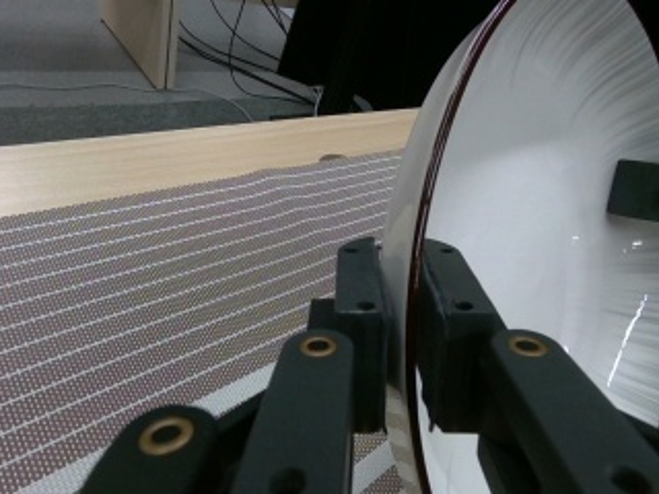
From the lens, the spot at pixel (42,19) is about 171.2cm away.
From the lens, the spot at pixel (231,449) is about 6.4cm away.
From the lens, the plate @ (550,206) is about 17.6cm away.
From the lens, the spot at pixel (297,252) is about 31.9cm away.
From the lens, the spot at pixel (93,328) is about 23.7cm away.
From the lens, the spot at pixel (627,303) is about 19.3cm away.
